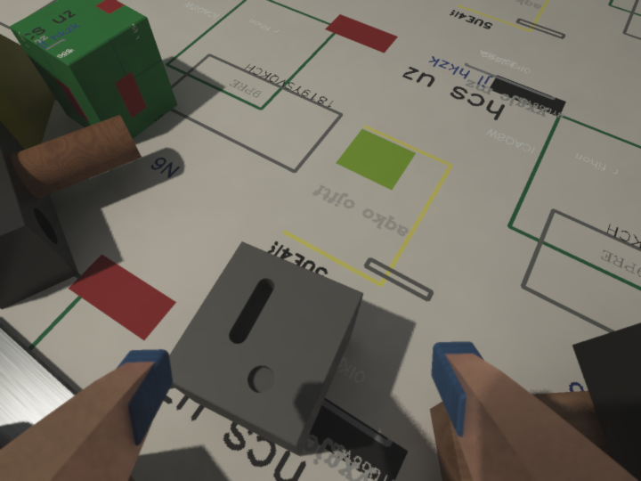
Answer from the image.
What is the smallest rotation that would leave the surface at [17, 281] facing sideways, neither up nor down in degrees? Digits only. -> 0
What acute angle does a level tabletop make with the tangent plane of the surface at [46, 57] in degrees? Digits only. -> 89
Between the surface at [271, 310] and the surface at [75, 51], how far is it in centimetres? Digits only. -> 20.7
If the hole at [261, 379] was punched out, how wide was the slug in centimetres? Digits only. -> 1.1
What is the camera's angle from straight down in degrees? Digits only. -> 30
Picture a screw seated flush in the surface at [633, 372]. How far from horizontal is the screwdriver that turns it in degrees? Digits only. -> 23
